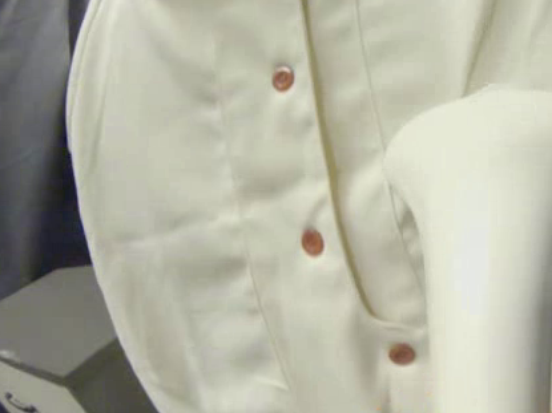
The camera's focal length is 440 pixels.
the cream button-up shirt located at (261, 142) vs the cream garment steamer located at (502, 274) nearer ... the cream garment steamer
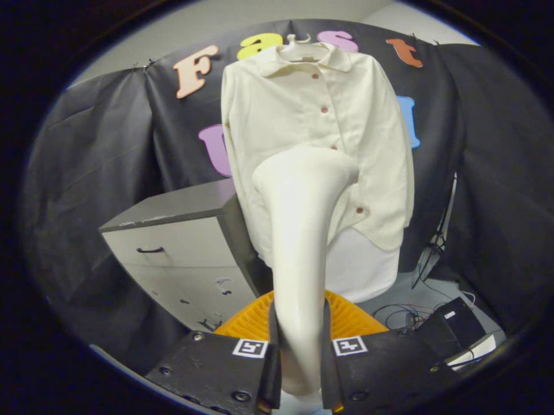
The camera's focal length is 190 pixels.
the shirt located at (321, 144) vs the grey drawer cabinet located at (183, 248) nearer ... the shirt
